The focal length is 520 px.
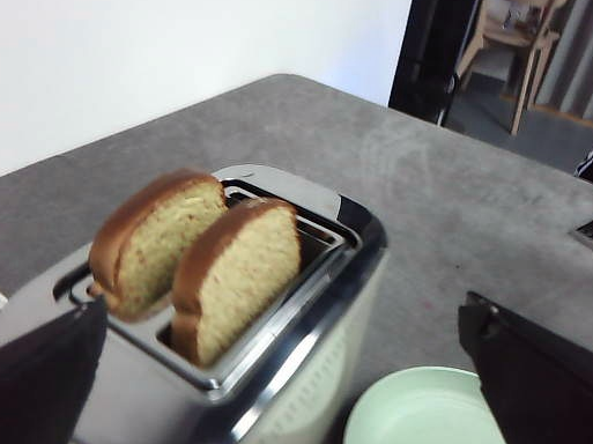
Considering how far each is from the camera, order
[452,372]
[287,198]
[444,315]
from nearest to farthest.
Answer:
[287,198] < [452,372] < [444,315]

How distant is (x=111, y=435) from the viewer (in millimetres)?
236

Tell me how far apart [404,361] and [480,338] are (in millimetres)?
423

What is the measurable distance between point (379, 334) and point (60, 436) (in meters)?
0.469

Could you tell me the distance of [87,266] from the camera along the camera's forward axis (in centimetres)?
31.3

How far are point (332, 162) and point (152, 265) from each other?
561 millimetres

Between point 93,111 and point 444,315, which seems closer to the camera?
point 444,315

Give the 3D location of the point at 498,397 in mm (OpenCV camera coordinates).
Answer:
(44, 38, 118)

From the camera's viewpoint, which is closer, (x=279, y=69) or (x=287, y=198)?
(x=287, y=198)

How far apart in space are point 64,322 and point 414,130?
0.922 m

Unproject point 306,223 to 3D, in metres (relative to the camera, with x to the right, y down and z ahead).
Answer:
(0.008, 0.001, 0.381)

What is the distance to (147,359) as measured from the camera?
26.9 cm

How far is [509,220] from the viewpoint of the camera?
75.8 cm

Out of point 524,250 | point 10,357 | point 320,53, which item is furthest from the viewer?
point 320,53

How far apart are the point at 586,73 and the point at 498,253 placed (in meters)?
2.959

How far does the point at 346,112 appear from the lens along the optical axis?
1006 mm

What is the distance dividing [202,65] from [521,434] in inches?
35.93

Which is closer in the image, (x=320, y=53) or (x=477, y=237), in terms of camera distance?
(x=477, y=237)

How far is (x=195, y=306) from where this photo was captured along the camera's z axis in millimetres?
272

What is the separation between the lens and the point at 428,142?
0.934 metres

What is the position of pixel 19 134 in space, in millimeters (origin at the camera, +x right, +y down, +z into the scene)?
(-373, -118, 699)

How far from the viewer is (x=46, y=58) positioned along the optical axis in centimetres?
68.3

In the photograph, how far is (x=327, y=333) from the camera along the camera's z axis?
307 mm
